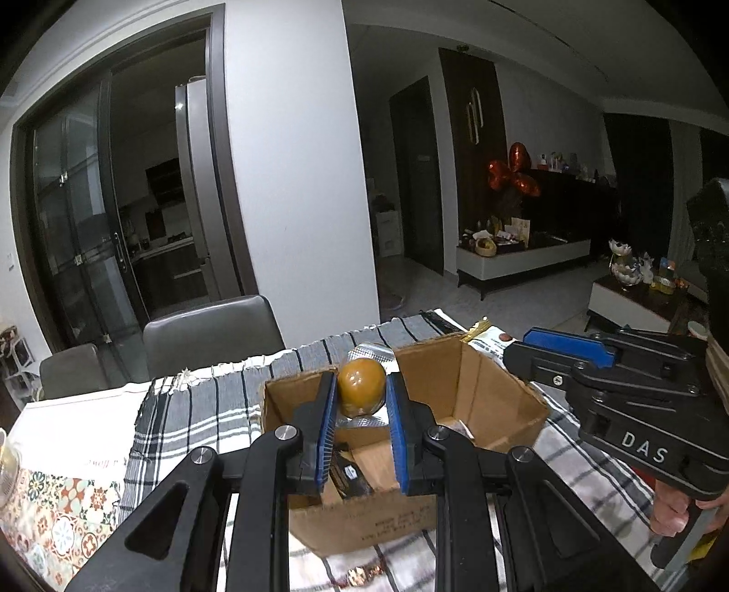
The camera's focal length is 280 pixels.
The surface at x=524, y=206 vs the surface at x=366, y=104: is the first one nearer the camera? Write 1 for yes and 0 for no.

1

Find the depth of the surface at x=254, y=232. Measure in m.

1.18

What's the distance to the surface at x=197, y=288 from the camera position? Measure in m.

2.90

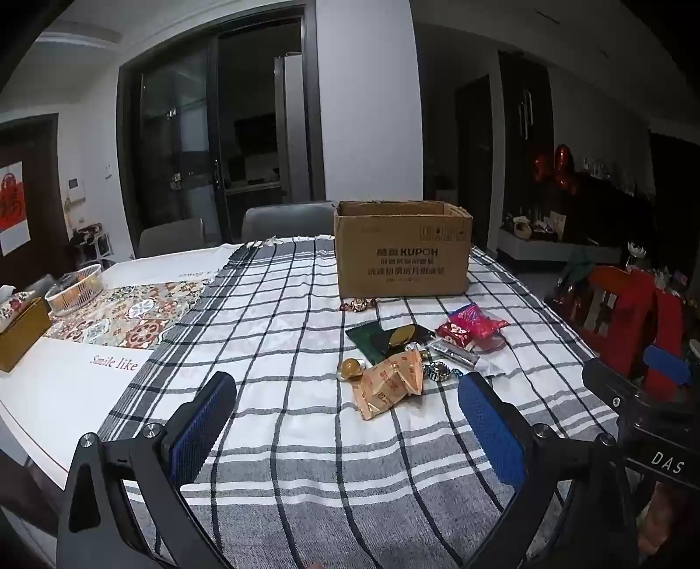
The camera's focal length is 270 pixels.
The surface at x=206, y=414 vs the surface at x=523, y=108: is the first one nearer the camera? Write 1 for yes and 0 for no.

1

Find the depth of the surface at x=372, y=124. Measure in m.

1.32

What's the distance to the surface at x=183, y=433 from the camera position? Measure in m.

0.06

